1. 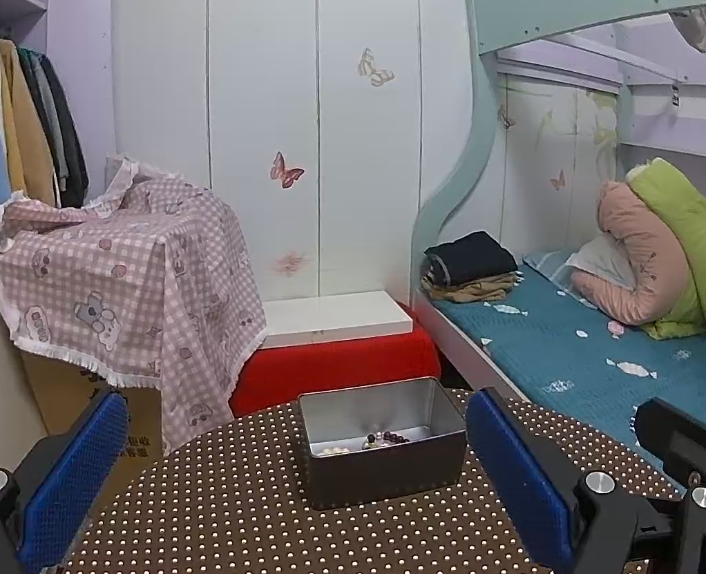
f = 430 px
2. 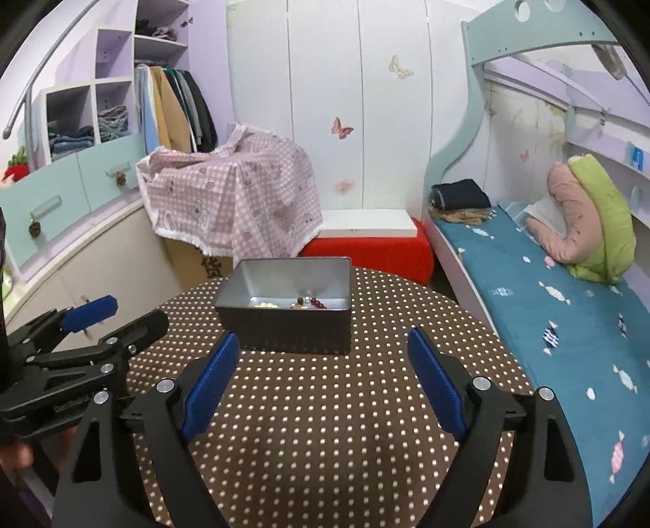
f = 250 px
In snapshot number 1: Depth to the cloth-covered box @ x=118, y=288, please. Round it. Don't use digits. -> seventy-six centimetres
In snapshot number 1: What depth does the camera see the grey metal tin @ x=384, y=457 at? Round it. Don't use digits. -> thirty-four centimetres
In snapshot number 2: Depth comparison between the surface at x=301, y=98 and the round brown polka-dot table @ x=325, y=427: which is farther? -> the surface at x=301, y=98
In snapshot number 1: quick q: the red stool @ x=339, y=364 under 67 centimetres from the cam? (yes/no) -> no
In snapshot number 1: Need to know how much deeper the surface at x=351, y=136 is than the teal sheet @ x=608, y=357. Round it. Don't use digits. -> forty-two centimetres
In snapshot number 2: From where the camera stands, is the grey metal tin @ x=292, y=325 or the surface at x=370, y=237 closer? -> the grey metal tin @ x=292, y=325
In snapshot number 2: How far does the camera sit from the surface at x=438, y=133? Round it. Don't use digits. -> one hundred nineteen centimetres
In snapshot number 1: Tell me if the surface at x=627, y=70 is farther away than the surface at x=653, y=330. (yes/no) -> yes
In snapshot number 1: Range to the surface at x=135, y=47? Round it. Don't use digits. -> one hundred twenty-two centimetres
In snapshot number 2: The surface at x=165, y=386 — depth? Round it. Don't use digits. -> seven centimetres
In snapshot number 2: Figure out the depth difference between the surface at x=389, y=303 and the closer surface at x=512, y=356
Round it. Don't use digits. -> eleven centimetres
